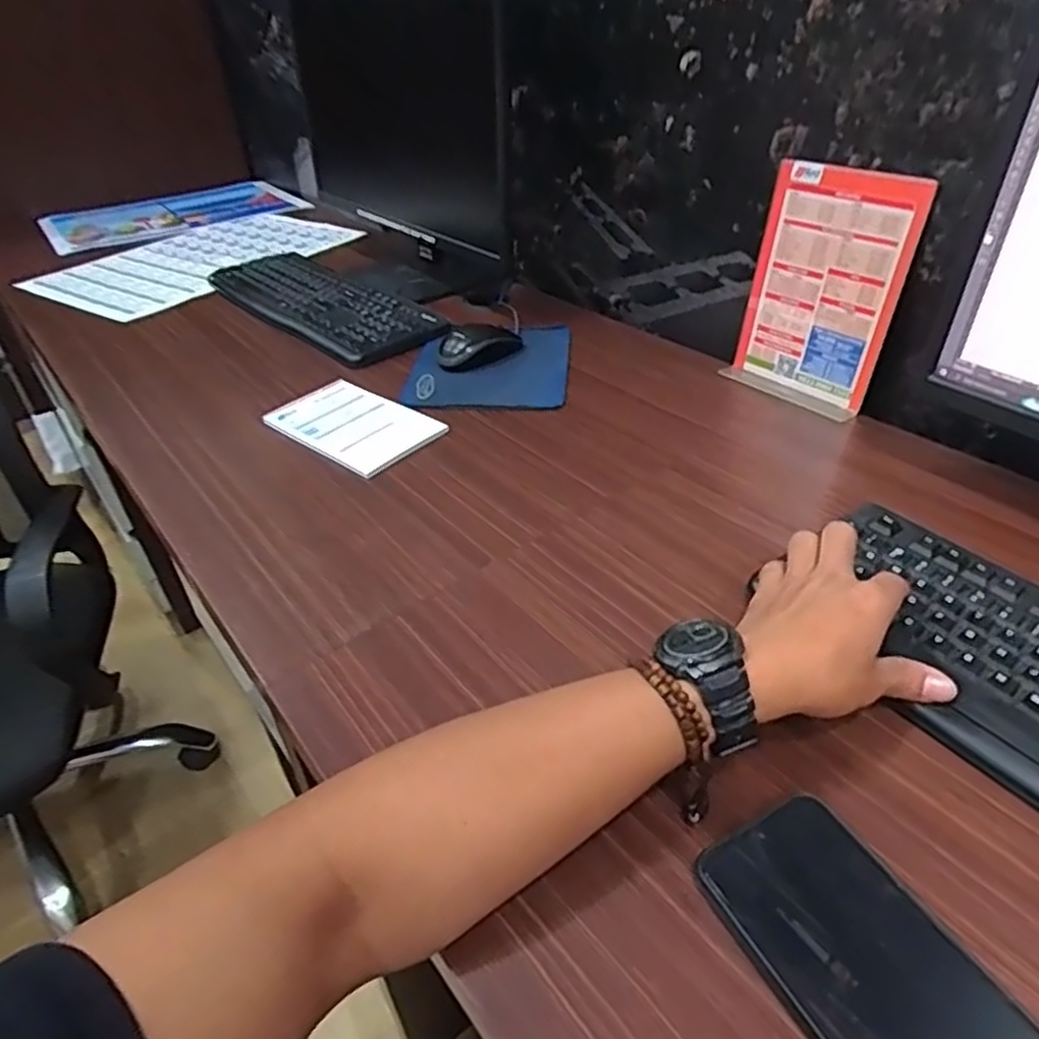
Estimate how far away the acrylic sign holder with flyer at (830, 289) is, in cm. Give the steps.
Endpoints: (861, 169), (784, 400)
True size ≈ 24.0 cm
Size in the image = √((861 - 784)² + (400 - 169)²) = 243 px
Focal length ≈ 700 px
Depth = focal length × true size / size in the image = 700 × 24.0 / 243 = 69.1 cm
